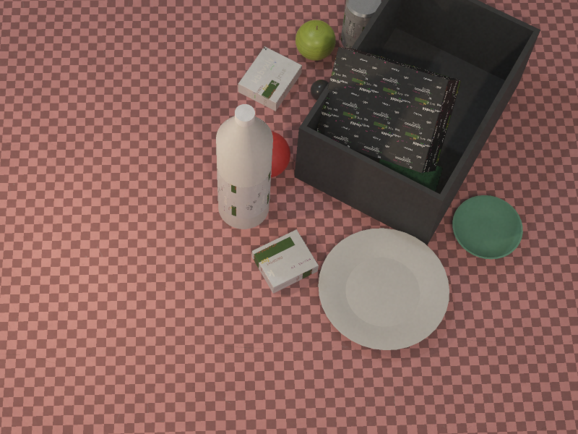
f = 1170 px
<question>Say whether the surface at column 395, row 270 is located less than 0.97 meters from the camera that shot this. (Y/N)</question>
<answer>N</answer>
<question>Tell me the distance from the viewpoint to the bottle at column 243, row 168. [meters]</question>
<answer>1.79 meters</answer>
<question>the camera and the plate at column 384, row 288 less than 0.8 meters apart? (Y/N)</question>
<answer>N</answer>
<question>what is distance of the box at column 285, row 261 to the camera
[meters]</question>
<answer>1.94 meters</answer>
<question>What's the distance to the surface at column 411, row 275 from the camera position in meters?</question>
<answer>1.96 meters</answer>
<question>Distance from the plate at column 384, row 288 to the box at column 285, row 261 in meters?</question>
<answer>0.17 meters</answer>
